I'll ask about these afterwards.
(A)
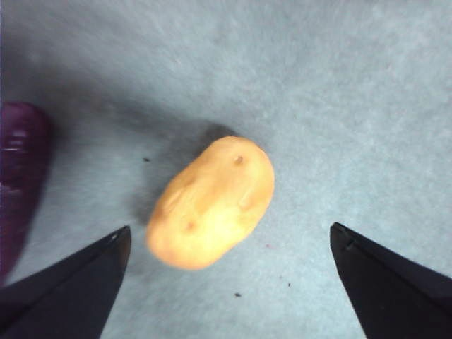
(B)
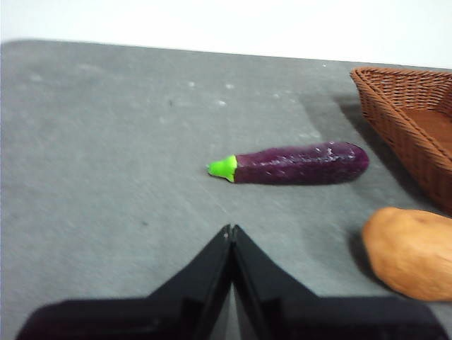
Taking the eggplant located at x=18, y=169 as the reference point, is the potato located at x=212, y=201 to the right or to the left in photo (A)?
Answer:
right
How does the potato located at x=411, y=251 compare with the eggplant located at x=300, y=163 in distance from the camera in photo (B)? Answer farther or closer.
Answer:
closer
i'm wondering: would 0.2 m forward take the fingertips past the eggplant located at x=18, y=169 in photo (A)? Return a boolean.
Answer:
True
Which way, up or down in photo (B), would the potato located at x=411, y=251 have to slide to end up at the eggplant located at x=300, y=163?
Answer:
up
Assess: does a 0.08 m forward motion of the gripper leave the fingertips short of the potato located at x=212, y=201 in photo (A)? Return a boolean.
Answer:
False
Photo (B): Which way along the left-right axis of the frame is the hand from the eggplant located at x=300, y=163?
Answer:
left
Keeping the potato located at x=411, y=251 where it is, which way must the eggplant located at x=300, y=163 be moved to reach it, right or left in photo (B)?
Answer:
right
